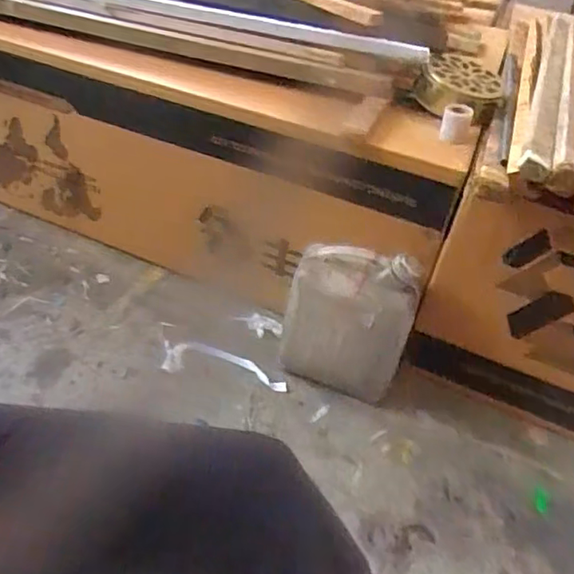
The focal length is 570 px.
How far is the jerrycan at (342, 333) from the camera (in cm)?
97.4
